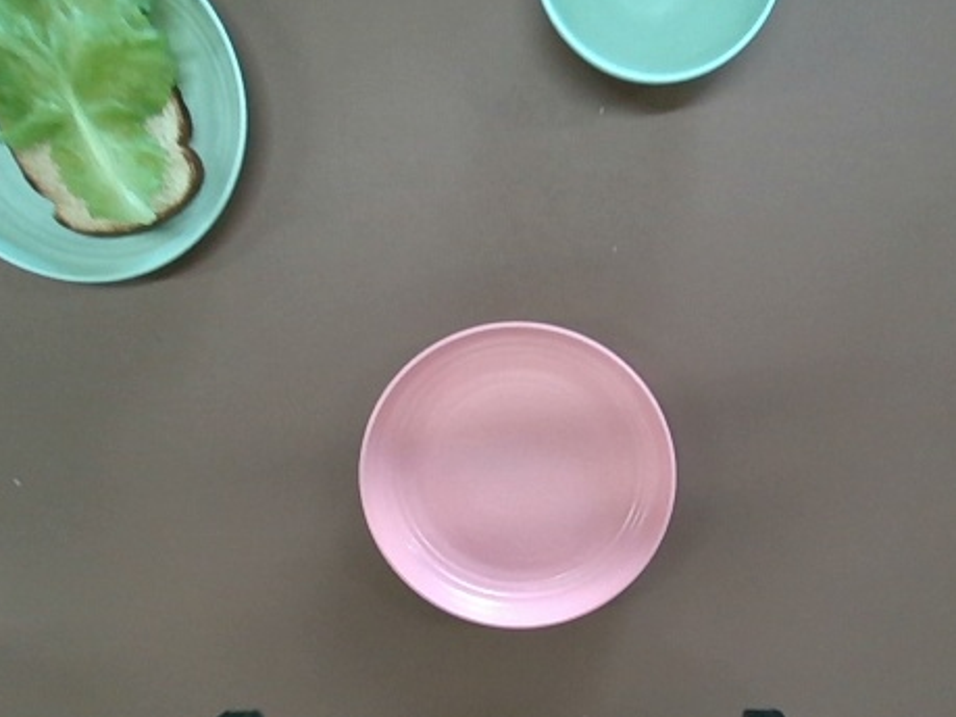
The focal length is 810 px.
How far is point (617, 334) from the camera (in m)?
0.511
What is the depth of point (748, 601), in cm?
54.7
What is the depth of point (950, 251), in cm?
50.1
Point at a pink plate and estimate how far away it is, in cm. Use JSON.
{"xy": [519, 474], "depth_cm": 52.6}
